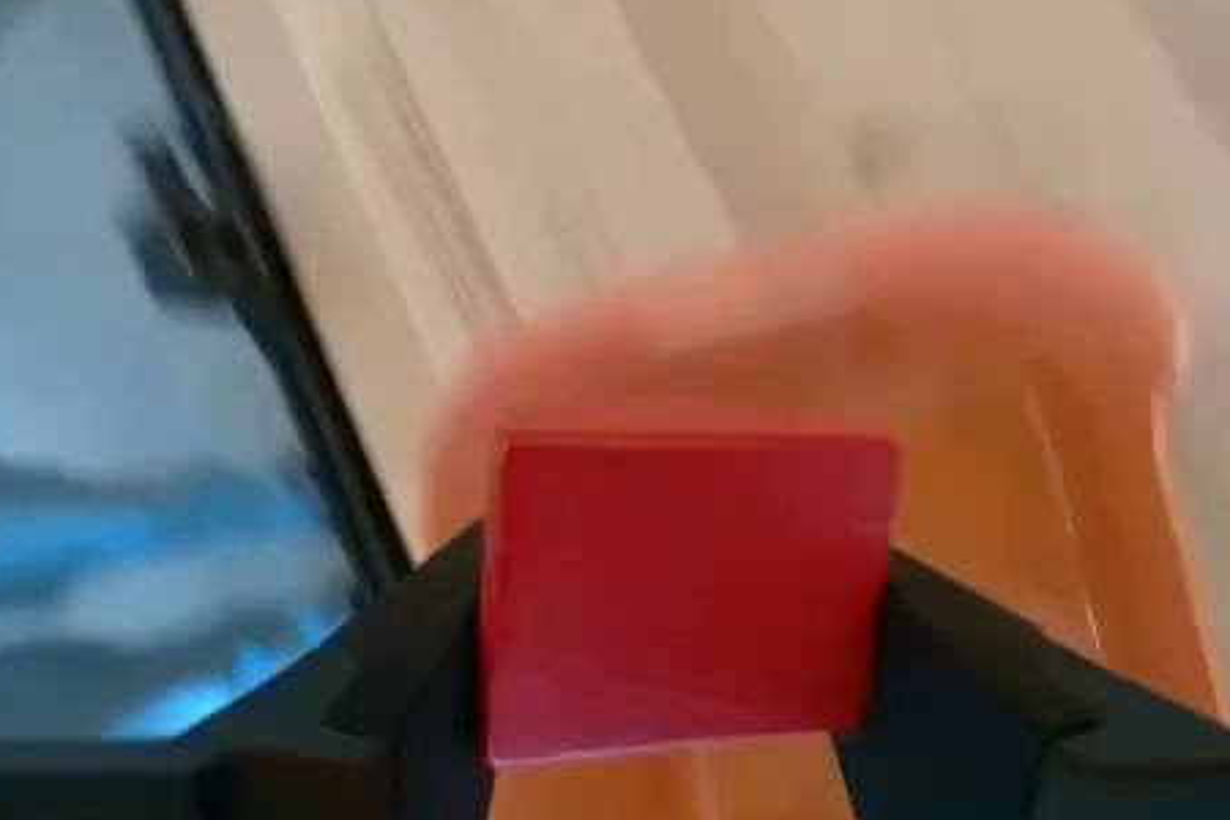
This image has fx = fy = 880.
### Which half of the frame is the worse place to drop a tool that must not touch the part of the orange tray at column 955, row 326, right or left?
Right.

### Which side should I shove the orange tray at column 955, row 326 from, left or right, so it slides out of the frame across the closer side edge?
Left.

